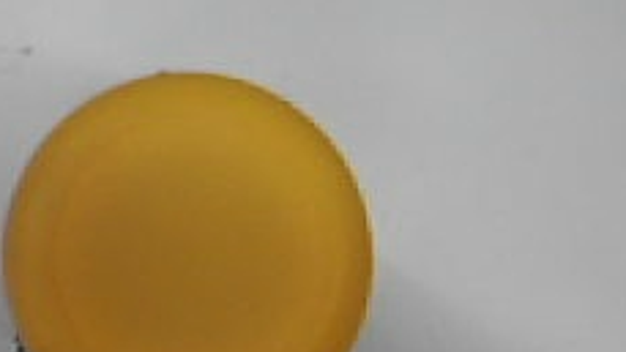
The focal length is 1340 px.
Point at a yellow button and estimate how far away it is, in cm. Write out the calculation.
Pixel: (189, 241)
Edge pixels: (4, 259), (370, 259)
Size in the image = 370 - 4 = 366 px
Physical size ≈ 3.8 cm
Distance = focal length × physical size / size in the image = 1340 × 3.8 / 366 = 13.9 cm
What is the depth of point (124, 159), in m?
0.138
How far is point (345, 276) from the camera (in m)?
0.140
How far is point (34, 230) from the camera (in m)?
0.136
